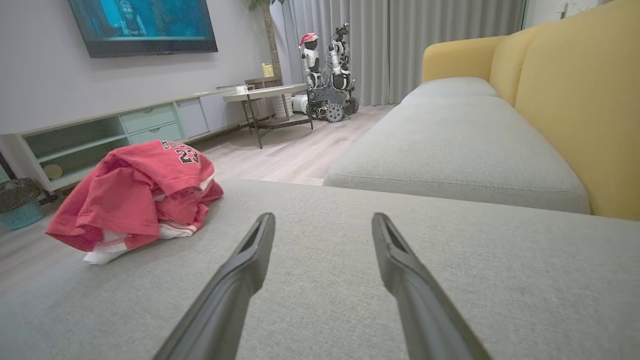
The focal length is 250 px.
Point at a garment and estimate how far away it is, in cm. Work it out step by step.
Location: (138, 195)
Edge pixels: (114, 149), (145, 244)
Size in the image = sqrt((145 - 114)**2 + (244 - 149)**2) = 100 px
Actual size ~ 13.6 cm
Distance from the camera = focal length * actual size / size in the image = 250 * 13.6 / 100 = 34.0 cm
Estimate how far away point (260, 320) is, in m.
0.222
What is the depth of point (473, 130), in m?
0.690
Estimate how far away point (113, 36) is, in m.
1.782
